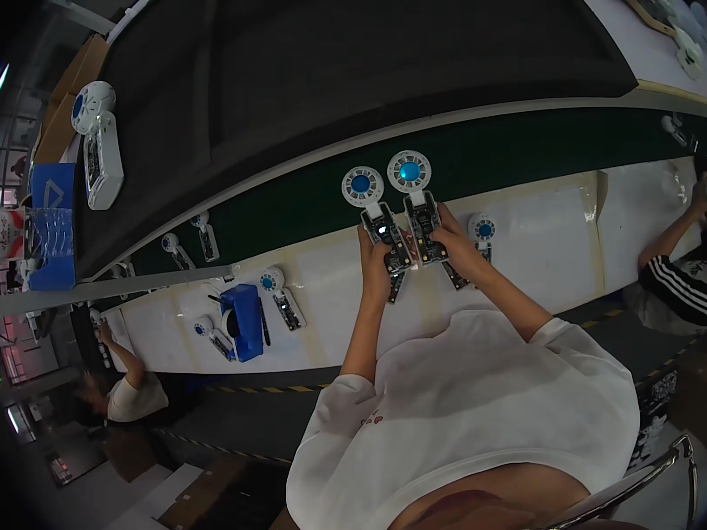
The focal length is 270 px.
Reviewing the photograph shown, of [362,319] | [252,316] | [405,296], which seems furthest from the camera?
[252,316]

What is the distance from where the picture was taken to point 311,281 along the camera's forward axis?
2.223 feet

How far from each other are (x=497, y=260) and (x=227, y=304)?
0.660 m

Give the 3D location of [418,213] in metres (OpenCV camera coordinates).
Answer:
(0.095, -0.076, 0.386)

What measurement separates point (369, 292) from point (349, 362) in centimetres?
12.9

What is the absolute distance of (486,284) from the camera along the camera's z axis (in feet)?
1.147

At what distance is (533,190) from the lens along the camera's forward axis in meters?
0.521

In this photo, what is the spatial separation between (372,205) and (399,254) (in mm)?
84

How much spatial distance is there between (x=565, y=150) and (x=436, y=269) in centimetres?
67.8

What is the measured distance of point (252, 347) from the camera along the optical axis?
2.272 ft

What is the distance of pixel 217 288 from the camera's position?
29.69 inches

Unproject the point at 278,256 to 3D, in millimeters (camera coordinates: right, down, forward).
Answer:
(-198, -23, 696)

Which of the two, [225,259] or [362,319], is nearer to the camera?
[362,319]

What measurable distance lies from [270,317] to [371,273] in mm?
437

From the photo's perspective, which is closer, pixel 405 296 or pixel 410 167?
pixel 410 167

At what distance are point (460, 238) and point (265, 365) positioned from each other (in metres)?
0.665

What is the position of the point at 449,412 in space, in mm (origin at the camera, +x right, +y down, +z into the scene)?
(94, 149, 231)

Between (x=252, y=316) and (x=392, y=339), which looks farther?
(x=252, y=316)

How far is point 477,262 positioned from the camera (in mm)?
342

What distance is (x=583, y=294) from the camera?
0.513 meters

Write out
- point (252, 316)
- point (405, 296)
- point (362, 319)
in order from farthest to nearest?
point (252, 316)
point (405, 296)
point (362, 319)

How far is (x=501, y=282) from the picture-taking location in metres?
0.345

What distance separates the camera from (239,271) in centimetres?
71.9
